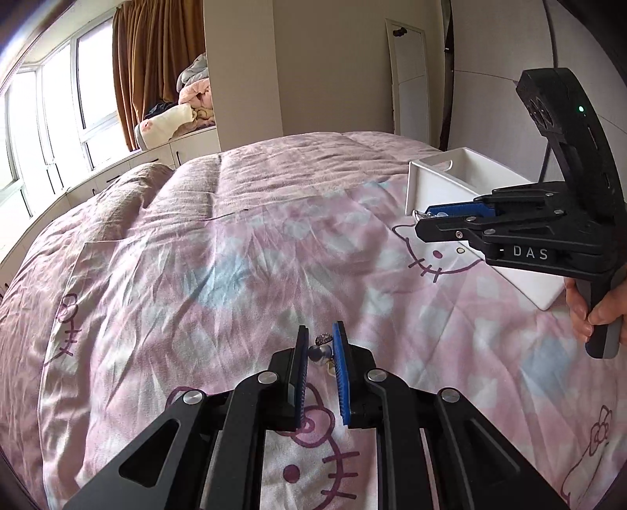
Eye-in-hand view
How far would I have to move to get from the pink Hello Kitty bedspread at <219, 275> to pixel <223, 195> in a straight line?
I'd say 26.4 cm.

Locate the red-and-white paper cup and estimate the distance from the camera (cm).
I'd need a view that shows the red-and-white paper cup, and this one doesn't.

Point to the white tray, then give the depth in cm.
<438, 176>, 29.9 cm

